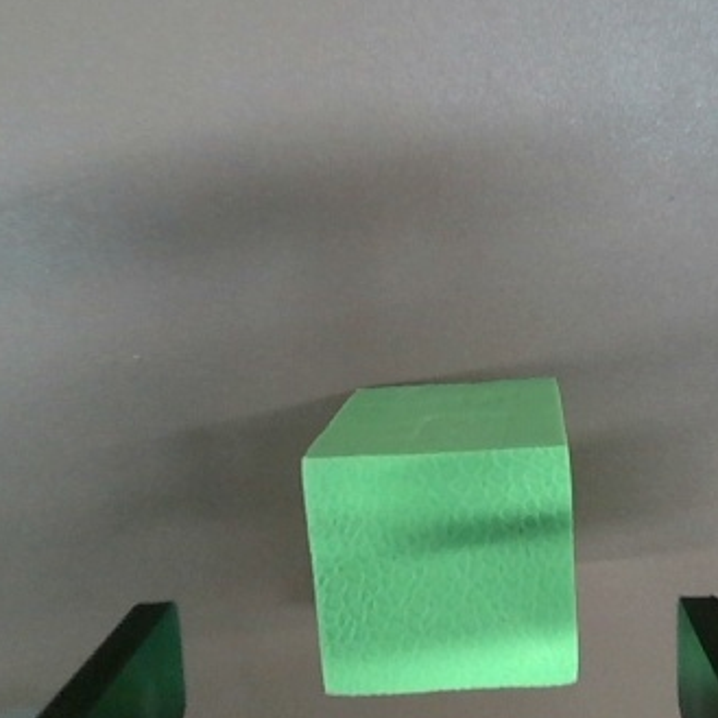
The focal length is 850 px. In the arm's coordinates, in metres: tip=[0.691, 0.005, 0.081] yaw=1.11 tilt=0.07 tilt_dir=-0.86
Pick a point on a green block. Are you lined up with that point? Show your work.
Green block: pixel (435, 485)
Going straight down, the gripper lands at: (443, 535)
Offset right in the picture ≈ -0.002 m
Offset up in the picture ≈ 0.013 m
Picture right, in the arm's axes = (cos(yaw), sin(yaw)) = (cos(1.11), sin(1.11)) = (0.445, 0.896)
Picture up, in the arm's axes = (-sin(yaw), cos(yaw)) = (-0.896, 0.445)
Move = offset right * picture right + offset up * picture up = -0.002 * (0.445, 0.896) + 0.013 * (-0.896, 0.445) = (-0.013, 0.004) m
New position = tip + move = (0.691, 0.005) + (-0.013, 0.004) = (0.678, 0.009) m
Length of the move = sqrt((-0.013)^2 + 0.004^2) = 0.014 m
Lined up (within 0.02 m)? 0.014 < 0.02, so yes
